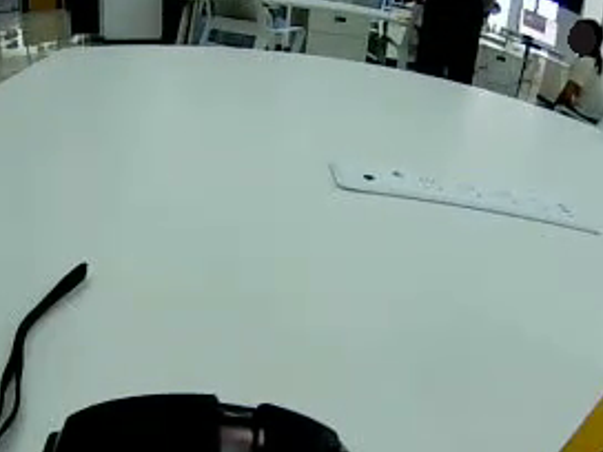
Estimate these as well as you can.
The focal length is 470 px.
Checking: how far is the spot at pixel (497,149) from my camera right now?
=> 0.574 m
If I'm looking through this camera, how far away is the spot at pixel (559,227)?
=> 0.409 m
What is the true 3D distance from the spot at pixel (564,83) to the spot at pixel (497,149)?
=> 3.413 m
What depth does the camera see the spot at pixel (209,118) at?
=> 0.480 m
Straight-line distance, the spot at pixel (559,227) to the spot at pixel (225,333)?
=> 0.352 m
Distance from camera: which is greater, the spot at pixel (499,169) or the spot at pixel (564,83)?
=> The spot at pixel (564,83)
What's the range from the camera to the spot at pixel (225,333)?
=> 0.219 m
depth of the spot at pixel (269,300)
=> 0.246 m
